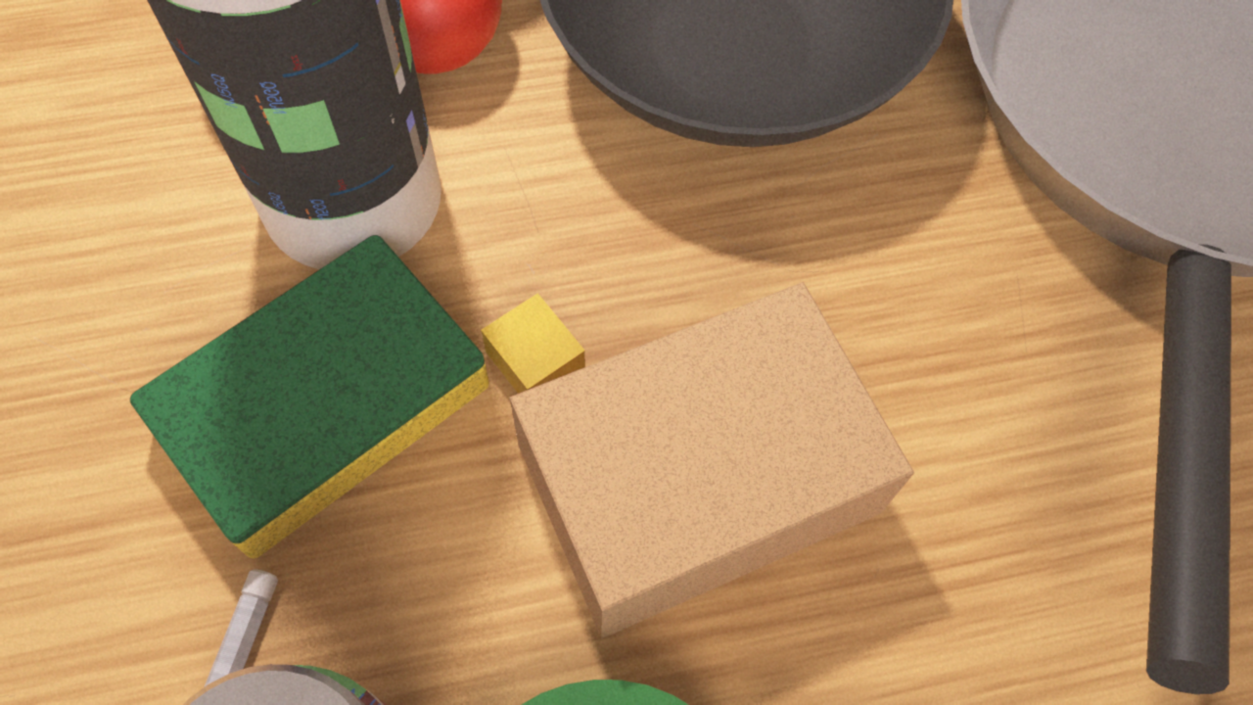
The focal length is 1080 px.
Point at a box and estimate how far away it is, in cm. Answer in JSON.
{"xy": [706, 455], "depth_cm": 36.3}
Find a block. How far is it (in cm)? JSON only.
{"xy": [532, 346], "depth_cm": 41.0}
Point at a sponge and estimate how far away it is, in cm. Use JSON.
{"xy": [311, 395], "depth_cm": 39.2}
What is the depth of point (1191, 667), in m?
0.315
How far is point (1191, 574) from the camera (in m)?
0.329
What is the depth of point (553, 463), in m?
0.360
